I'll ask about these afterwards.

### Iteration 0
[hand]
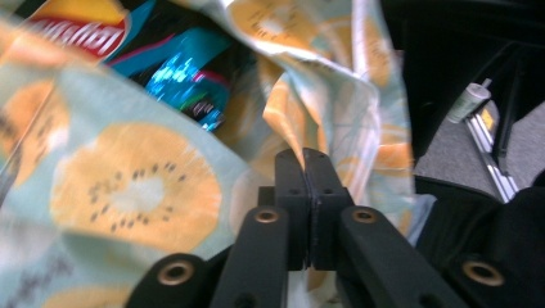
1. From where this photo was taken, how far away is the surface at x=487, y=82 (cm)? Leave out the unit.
109.2
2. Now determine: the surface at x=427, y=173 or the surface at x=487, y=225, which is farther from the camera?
surface at x=427, y=173
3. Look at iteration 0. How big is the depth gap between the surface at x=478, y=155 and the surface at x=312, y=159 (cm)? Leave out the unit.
99.7
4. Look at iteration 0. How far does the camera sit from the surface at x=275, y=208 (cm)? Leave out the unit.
7.5

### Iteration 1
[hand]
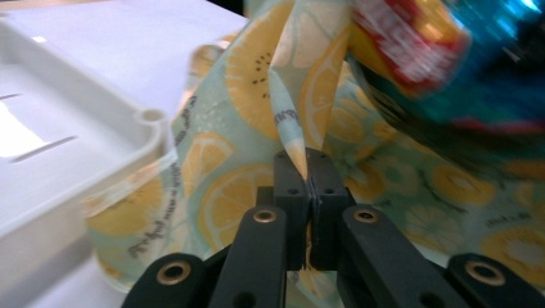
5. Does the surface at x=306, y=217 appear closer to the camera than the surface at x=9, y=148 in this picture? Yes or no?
yes
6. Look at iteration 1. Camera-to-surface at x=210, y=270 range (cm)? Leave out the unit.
6.0
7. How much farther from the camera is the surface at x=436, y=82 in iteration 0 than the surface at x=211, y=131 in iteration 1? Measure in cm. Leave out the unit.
20.6

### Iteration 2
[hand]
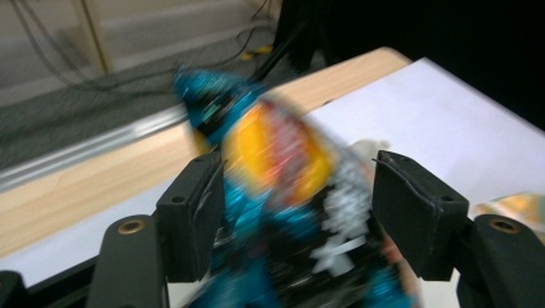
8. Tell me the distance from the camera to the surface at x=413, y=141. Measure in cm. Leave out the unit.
36.6
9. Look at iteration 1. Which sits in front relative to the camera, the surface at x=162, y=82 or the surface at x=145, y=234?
surface at x=145, y=234
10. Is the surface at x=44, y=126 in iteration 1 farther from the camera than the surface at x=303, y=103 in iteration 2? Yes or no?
no
